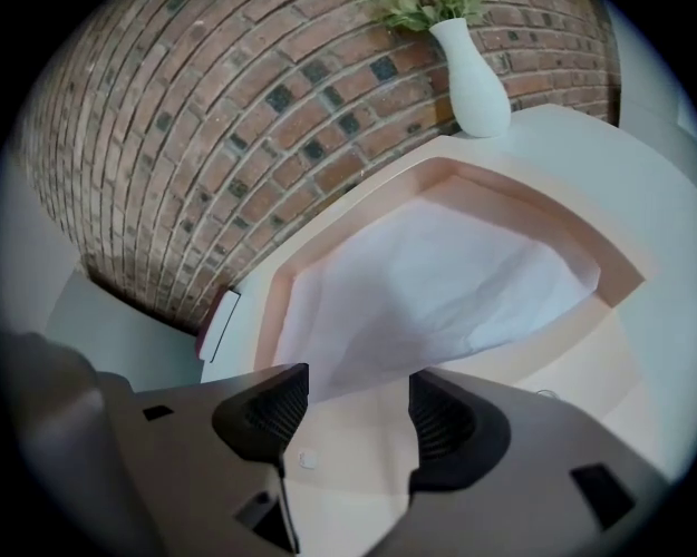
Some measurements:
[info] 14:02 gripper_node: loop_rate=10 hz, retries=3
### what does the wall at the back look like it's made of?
reddish brick

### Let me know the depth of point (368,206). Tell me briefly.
About 21.3 centimeters.

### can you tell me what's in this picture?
a gripper with two dark fingertips reaches over a shallow, pale open box lined with something white, with a white vase of greenery and a brick-patterned wall behind it.

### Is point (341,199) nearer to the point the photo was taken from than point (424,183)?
no

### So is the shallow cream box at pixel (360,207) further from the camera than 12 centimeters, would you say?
yes

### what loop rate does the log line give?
10 hz

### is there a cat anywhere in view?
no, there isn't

